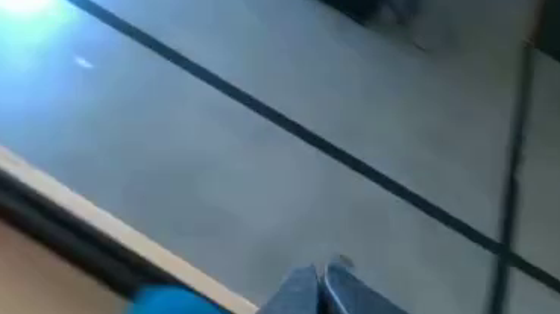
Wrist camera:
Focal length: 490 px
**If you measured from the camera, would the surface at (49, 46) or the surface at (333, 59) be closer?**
the surface at (49, 46)

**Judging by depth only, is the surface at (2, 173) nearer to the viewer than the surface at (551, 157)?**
yes

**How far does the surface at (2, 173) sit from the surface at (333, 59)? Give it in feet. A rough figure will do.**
7 ft

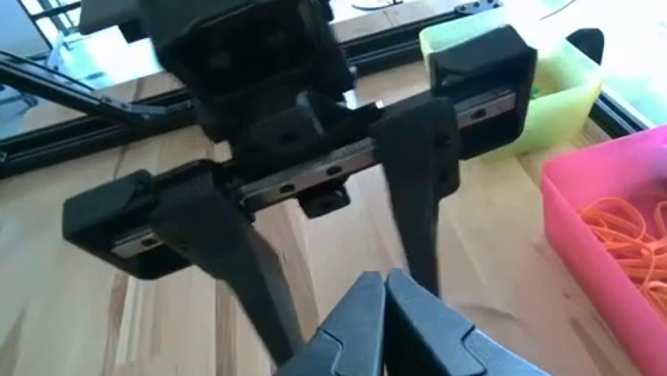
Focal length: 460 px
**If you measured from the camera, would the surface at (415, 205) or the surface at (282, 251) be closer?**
the surface at (415, 205)

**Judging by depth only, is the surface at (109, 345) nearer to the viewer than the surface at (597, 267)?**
no

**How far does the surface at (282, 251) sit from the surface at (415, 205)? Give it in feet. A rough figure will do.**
1 ft

